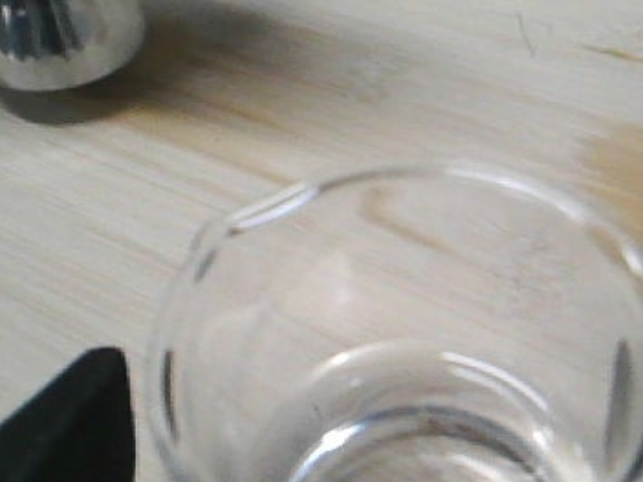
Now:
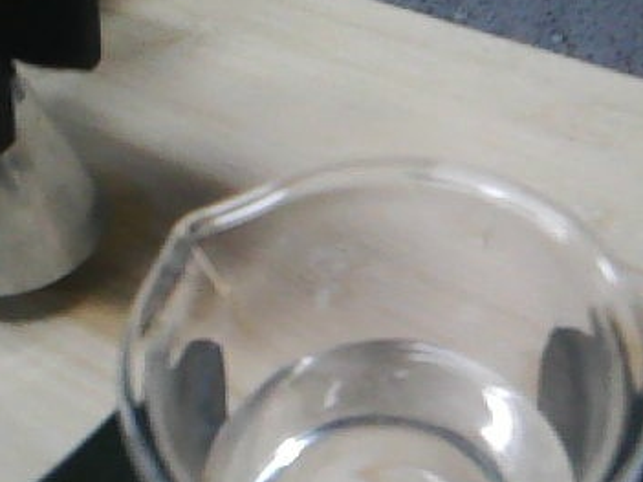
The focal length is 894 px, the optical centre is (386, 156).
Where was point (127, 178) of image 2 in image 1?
[164, 12]
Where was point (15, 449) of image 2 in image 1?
[62, 223]
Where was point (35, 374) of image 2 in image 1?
[80, 165]
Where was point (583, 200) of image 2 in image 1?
[622, 18]
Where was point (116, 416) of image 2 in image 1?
on the gripper
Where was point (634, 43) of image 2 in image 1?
out of view
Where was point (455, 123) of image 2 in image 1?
out of view
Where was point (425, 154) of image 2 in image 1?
out of view
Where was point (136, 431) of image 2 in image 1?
on the gripper
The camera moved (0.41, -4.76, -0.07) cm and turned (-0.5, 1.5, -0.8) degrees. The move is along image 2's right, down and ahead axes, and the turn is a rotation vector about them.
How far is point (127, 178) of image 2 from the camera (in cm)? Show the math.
In image 1: (164, 12)
Lens distortion: small
Without the rotation = (164, 12) rotated by (0.5, -1.5, 0.8) degrees = (141, 0)
Parallax in y = 0 - 178 = -178 px
Pixels from centre = 0 - 156 = -156 px
Depth = (focal length * move down - pixels from centre * move ahead) / parallax = (894 * (-4.76) - (-156) * (-0.07)) / (-178) = (-4255.44 - 10.92) / (-178) = -4266.36 / (-178) = 24.0 cm
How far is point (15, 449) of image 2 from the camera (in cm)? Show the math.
In image 1: (62, 223)
Lens distortion: small
Without the rotation = (62, 223) rotated by (0.5, -1.5, 0.8) degrees = (35, 211)
Parallax in y = 211 - 449 = -238 px
Pixels from centre = 211 - 156 = 55 px
Depth = (focal length * move down - pixels from centre * move ahead) / parallax = (894 * (-4.76) - 55 * (-0.07)) / (-238) = (-4255.44 - (-3.85)) / (-238) = -4251.59 / (-238) = 17.9 cm
